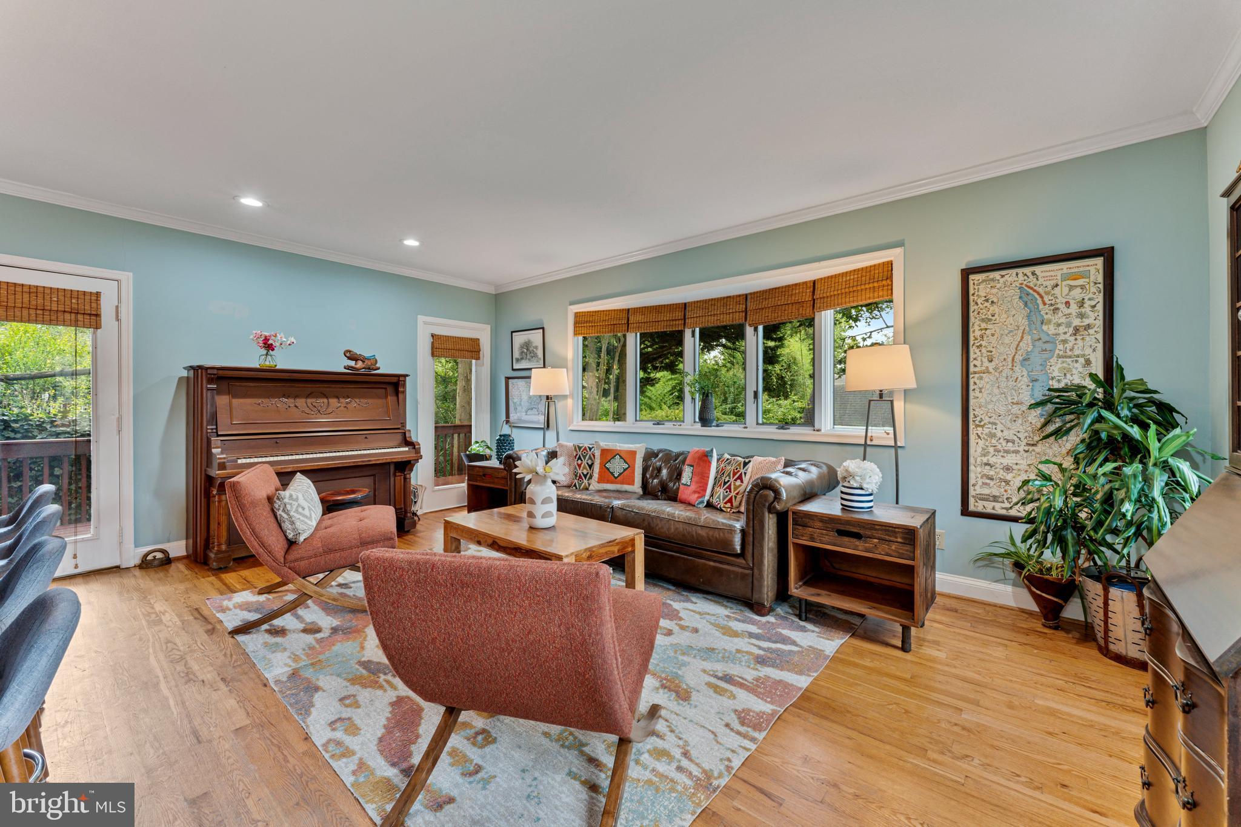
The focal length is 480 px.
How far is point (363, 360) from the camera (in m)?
4.301
